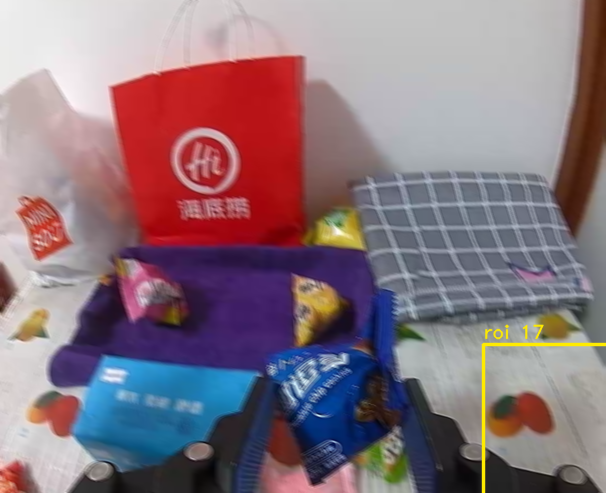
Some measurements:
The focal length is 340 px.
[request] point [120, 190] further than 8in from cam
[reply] yes
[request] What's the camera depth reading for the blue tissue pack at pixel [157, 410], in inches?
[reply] around 8.6in
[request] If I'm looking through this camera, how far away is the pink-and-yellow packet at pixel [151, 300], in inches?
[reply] around 12.6in
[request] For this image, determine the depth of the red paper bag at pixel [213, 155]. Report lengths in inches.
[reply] around 15.2in
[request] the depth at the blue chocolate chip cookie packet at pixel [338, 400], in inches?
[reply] around 4.1in
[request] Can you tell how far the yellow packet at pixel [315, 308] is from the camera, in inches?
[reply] around 12.9in
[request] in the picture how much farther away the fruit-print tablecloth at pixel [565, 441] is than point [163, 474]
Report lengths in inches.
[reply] around 6.1in
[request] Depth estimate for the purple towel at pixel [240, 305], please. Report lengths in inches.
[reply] around 15.6in
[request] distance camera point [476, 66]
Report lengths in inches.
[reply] around 16.6in
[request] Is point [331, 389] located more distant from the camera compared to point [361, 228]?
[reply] no
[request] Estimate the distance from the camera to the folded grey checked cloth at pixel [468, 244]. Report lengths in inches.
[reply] around 16.7in
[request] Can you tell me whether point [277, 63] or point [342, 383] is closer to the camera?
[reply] point [342, 383]
